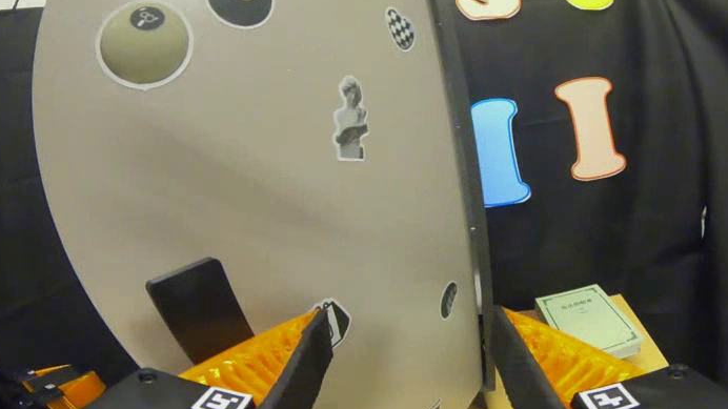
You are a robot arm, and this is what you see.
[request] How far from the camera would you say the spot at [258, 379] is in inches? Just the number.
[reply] 3.8
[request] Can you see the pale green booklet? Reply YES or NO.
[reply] YES.
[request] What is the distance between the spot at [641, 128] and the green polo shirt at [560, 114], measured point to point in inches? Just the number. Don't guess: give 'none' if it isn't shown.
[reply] none
